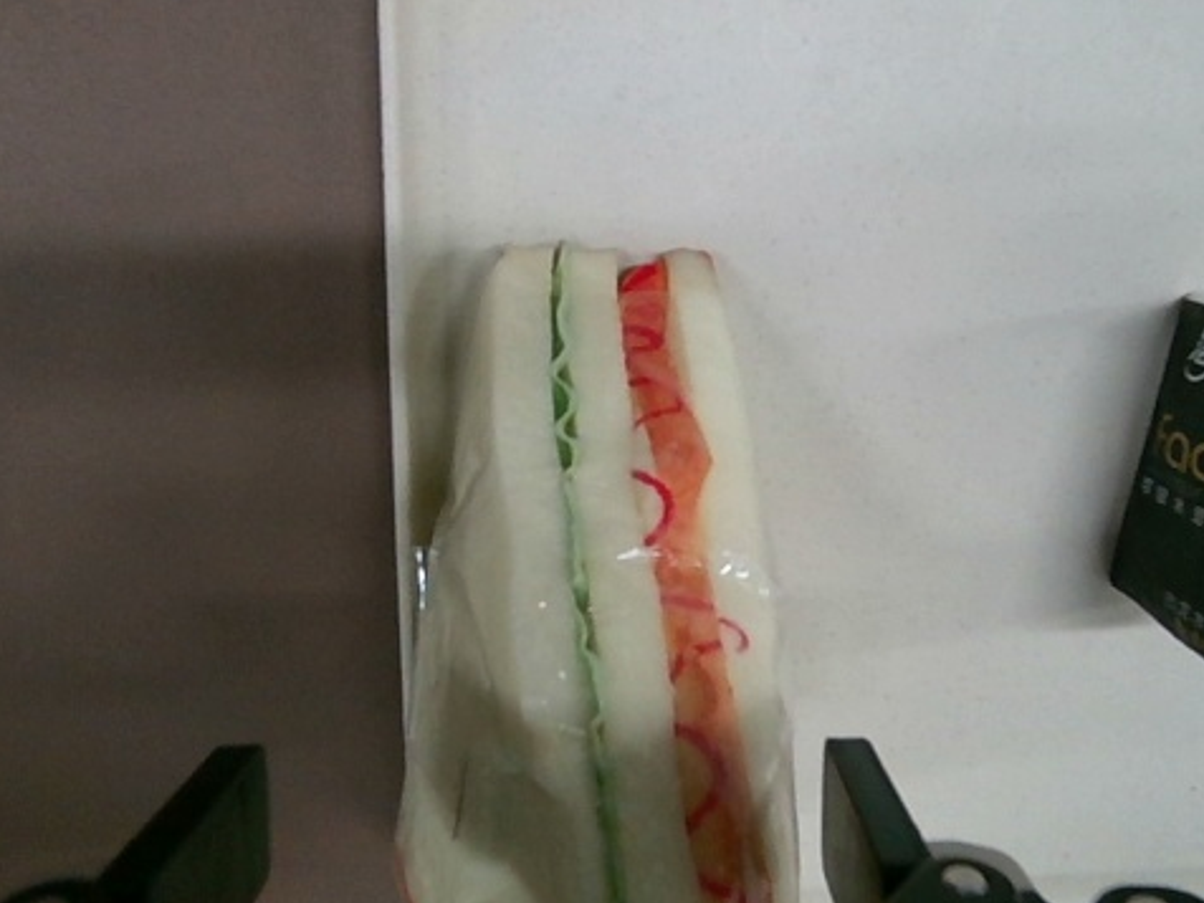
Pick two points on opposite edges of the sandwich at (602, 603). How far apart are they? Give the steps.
Real size ≈ 6.7 cm
Edges: (418, 603), (772, 603)
Size in pixels = 772 - 418 = 354 px
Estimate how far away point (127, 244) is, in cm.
21.0
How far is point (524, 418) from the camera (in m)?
0.180
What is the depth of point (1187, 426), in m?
0.220
